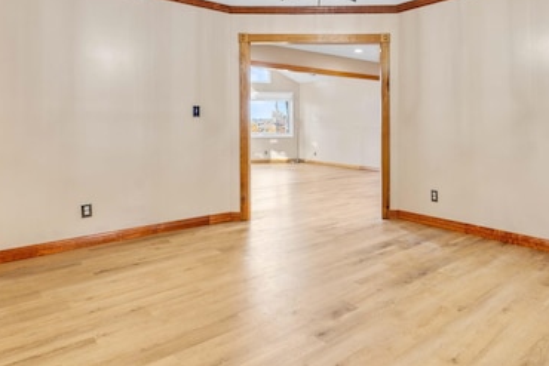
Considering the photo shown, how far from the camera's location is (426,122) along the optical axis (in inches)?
171

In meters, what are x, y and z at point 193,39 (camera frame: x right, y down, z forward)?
(-0.83, -1.54, 4.58)

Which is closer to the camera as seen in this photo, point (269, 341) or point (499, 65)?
point (269, 341)

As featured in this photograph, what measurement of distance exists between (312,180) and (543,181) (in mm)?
5219

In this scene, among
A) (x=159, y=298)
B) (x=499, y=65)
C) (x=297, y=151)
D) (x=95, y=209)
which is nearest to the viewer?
(x=159, y=298)

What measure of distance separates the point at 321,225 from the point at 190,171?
1514mm

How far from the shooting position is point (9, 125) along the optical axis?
3831mm

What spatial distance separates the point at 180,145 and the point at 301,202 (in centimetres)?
208

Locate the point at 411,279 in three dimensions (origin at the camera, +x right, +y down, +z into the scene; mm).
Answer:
(1002, 692, 3010)

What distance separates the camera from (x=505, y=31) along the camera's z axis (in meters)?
3.50

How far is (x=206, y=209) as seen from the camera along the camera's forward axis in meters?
4.89

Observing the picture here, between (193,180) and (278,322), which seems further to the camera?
(193,180)

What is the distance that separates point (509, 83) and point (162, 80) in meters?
3.40

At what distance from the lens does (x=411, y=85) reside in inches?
175

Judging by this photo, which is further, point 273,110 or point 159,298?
point 273,110

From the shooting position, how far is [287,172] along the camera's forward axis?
32.0ft

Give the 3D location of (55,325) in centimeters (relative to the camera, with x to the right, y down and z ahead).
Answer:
(-118, 78, 270)

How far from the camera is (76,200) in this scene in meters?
4.18

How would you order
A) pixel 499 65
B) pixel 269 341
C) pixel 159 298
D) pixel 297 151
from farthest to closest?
pixel 297 151 → pixel 499 65 → pixel 159 298 → pixel 269 341

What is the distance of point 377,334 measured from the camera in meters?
2.31

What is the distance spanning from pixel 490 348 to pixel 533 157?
2103mm

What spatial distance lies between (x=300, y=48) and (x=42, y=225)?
16.8 feet

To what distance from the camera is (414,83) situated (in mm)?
4407
